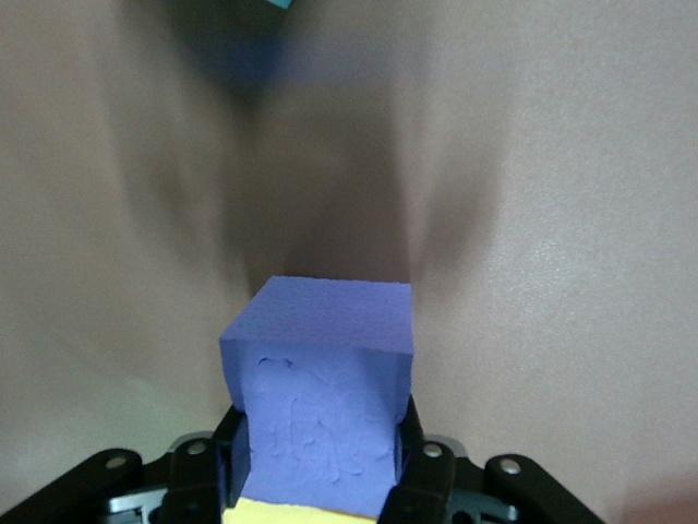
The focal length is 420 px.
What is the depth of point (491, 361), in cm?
17.9
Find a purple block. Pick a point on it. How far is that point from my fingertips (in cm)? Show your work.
Where the fingertips would meet: at (325, 426), depth ≈ 16.4 cm
Purple block: at (316, 352), depth ≈ 12.4 cm
Ahead = object depth − fingertip depth = 12.4 − 16.4 = -4.0 cm
Right of the fingertips ≈ 0.0 cm
Down from the fingertips ≈ -3.7 cm
Total distance = √(ahead² + right² + down²) = √((-4.0)² + 0.0² + (-3.7)²) = 5.4 cm
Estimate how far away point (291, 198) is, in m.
0.17
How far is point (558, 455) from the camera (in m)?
0.19
